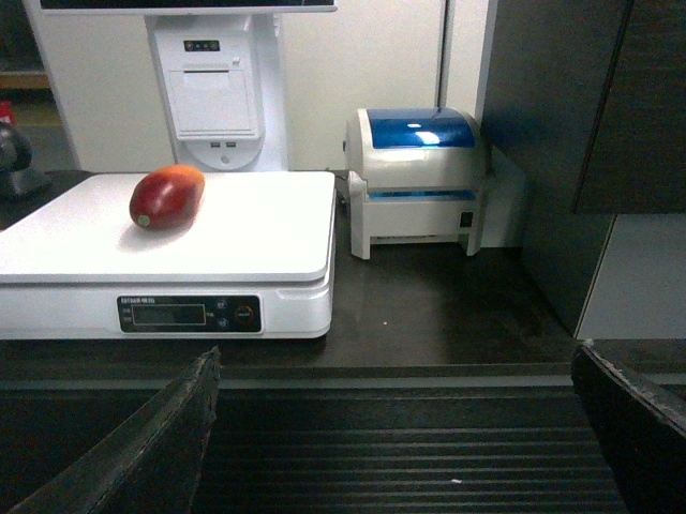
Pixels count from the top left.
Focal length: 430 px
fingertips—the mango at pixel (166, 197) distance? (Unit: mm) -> around 379 millimetres
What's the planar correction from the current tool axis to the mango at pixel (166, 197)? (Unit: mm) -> 192 millimetres left, 82 millimetres down
